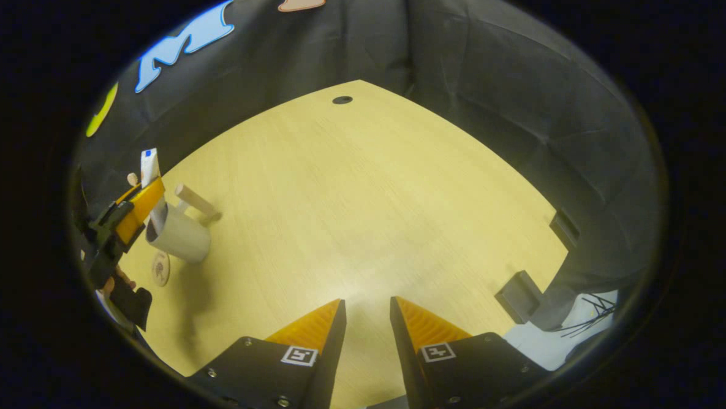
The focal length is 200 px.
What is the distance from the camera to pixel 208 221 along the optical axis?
0.905ft

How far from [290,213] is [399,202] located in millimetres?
159

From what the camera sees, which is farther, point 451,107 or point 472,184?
point 451,107

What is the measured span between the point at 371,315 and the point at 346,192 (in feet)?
0.632

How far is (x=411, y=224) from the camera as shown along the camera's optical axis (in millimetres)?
256

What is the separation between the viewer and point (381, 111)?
0.408 m

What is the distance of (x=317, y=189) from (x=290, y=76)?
0.476 m

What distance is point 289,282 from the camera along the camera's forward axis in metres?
0.220

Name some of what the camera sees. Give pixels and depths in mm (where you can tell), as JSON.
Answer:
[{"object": "cup", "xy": [178, 233]}, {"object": "desktop", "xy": [370, 200], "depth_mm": 279}]

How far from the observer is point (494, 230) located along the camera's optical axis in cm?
24.1

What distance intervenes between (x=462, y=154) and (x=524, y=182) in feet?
0.470

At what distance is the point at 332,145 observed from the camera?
34.9cm

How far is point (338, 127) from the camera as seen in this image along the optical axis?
0.380 m

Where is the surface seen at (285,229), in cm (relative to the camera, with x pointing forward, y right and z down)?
(26.1, -11.0, 4.0)

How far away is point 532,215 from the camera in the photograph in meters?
0.247

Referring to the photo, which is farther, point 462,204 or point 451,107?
point 451,107

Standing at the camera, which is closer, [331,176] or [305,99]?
[331,176]

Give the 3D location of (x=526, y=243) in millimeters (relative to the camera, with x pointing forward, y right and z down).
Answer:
(223, 256, 67)
